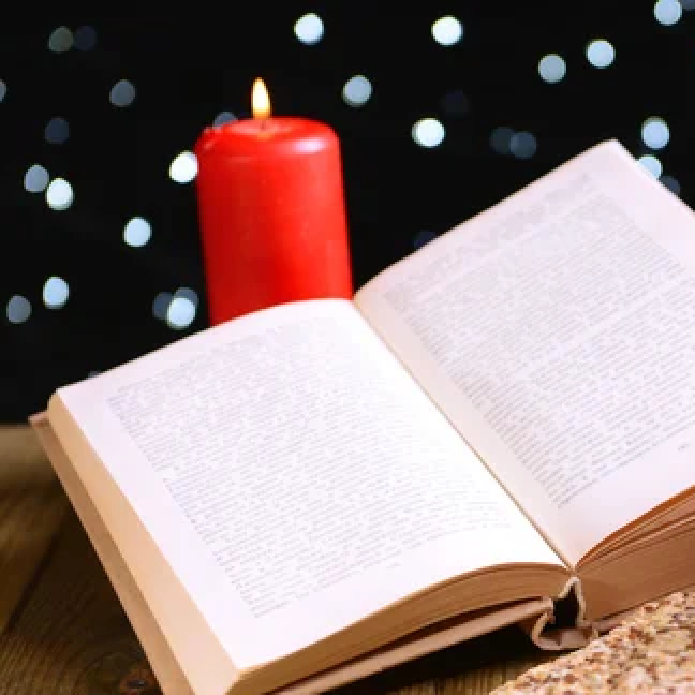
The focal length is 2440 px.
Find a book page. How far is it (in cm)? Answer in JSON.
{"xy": [297, 477], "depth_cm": 73.8}
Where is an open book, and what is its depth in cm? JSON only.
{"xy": [451, 451], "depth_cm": 75.6}
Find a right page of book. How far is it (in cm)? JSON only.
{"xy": [601, 348], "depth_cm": 77.4}
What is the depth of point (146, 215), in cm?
100.9
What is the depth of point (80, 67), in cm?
98.3
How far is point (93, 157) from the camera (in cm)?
99.7
